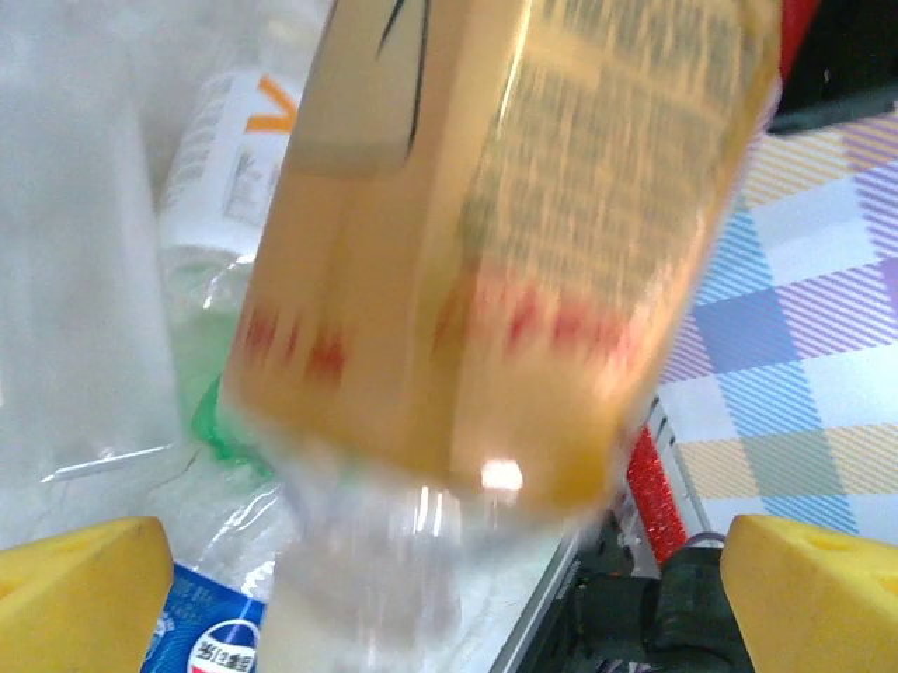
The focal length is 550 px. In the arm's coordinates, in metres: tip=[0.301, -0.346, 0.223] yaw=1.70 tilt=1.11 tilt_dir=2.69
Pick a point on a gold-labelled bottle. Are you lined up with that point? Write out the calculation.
Gold-labelled bottle: at (519, 239)
Where the gripper would land if it went straight down: (72, 557)
Offset right in the image ~ -0.018 m (as if seen from straight overhead; perspective puts the point's pixel right of the landing spot)
Offset up in the image ~ 0.039 m
Image right, in the arm's axes = (cos(yaw), sin(yaw)) = (cos(1.70), sin(1.70)) = (-0.129, 0.992)
Image up, in the arm's axes = (-sin(yaw), cos(yaw)) = (-0.992, -0.129)
Move = offset right * image right + offset up * image up = -0.018 * (-0.129, 0.992) + 0.039 * (-0.992, -0.129) = (-0.036, -0.023) m
New position = tip + move = (0.301, -0.346) + (-0.036, -0.023) = (0.265, -0.369) m
Distance to move = sqrt((-0.036)**2 + (-0.023)**2) = 0.043 m
Lined up (within 0.02 m)? 0.043 >= 0.02, so no
